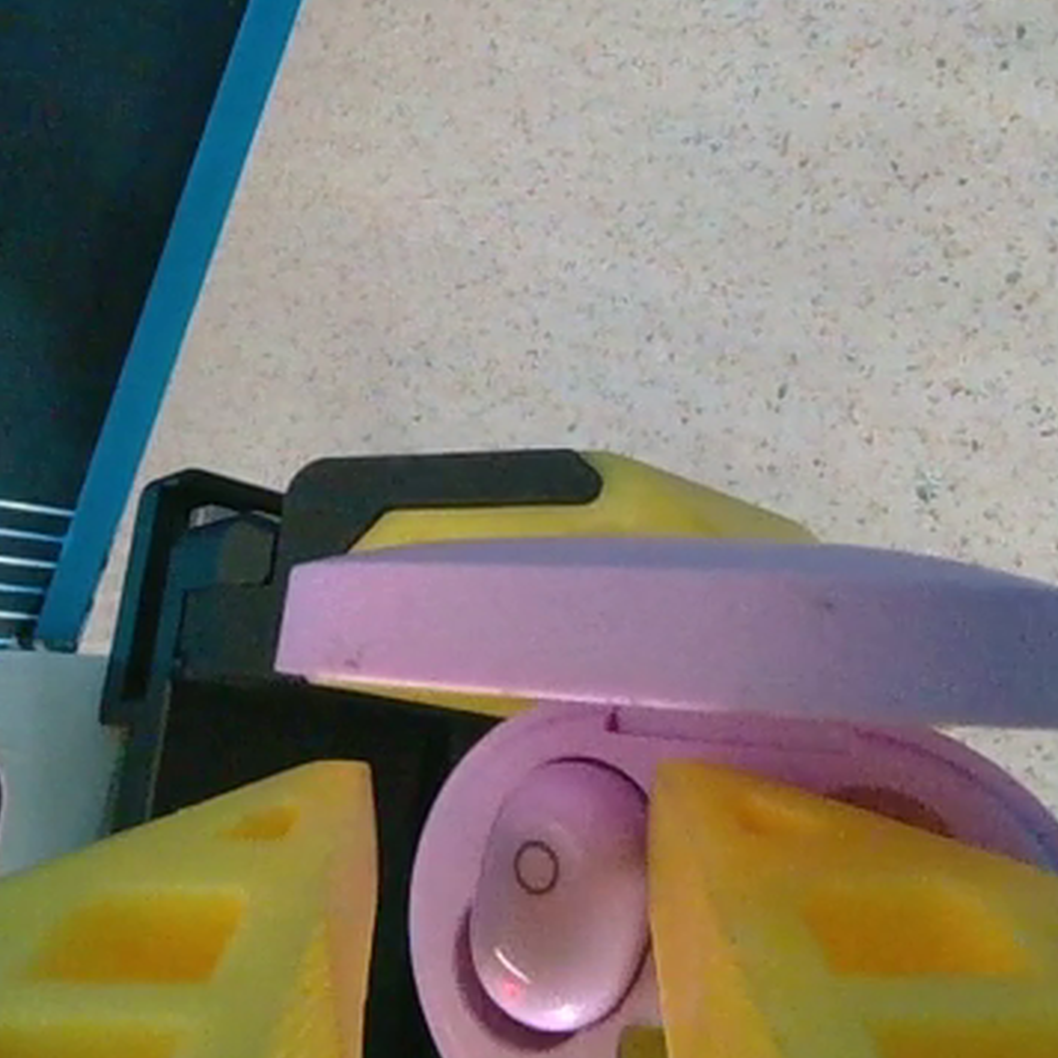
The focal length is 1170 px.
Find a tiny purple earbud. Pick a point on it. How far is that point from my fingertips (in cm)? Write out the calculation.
Where the fingertips would meet: at (512, 821), depth ≈ 9.3 cm
Tiny purple earbud: at (560, 910), depth ≈ 9.9 cm
Ahead = object depth - fingertip depth = 9.9 - 9.3 = 0.6 cm
Right of the fingertips ≈ 0.4 cm
Down from the fingertips ≈ 1.0 cm
Distance = sqrt(ahead^2 + right^2 + down^2) = sqrt(0.6^2 + 0.4^2 + 1.0^2) = 1.2 cm
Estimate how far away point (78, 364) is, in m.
0.737
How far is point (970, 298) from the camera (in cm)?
37.3
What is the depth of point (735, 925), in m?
0.065
